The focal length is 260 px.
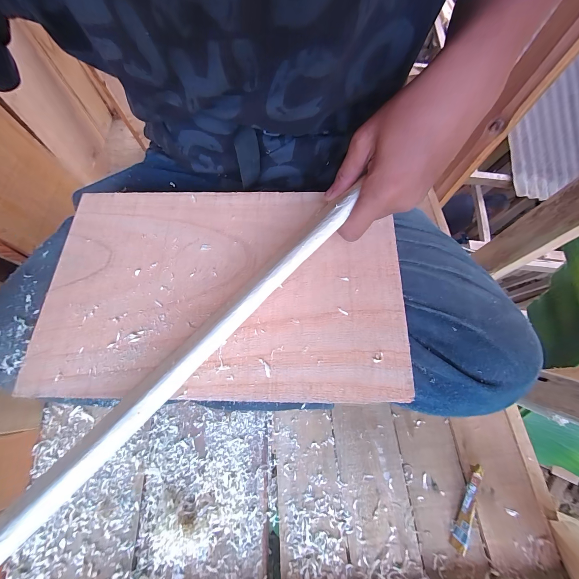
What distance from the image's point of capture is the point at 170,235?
0.265m

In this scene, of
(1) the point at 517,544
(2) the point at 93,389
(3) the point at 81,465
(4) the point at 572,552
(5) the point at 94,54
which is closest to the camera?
(3) the point at 81,465

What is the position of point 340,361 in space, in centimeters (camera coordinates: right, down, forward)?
(4.2, 5.9, 21.7)

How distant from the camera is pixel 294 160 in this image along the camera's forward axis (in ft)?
0.982

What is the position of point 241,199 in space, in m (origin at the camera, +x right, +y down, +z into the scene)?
(-0.051, -0.095, 0.279)

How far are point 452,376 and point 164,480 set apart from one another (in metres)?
0.391

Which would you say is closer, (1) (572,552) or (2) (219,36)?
(2) (219,36)

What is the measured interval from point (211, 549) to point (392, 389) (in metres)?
0.338

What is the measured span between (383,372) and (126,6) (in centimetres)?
31.8

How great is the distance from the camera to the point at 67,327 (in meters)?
0.235

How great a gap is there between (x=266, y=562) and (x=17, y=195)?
1.967 ft

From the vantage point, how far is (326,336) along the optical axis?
0.735 feet

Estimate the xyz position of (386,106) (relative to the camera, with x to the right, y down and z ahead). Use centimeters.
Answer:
(7.1, -13.5, 19.4)

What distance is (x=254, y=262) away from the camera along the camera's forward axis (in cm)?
25.2

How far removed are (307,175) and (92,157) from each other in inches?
19.38

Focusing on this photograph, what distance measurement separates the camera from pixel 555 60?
33.8cm

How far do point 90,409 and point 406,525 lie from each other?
475 mm

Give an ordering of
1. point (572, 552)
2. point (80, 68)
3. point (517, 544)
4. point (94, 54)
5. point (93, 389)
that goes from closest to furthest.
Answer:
point (93, 389) → point (94, 54) → point (572, 552) → point (517, 544) → point (80, 68)

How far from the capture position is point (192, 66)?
21.9 centimetres

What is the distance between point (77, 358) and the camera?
0.224 m

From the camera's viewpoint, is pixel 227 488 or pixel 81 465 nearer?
pixel 81 465

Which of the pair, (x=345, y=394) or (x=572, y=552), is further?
(x=572, y=552)

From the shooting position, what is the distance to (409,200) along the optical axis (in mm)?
202
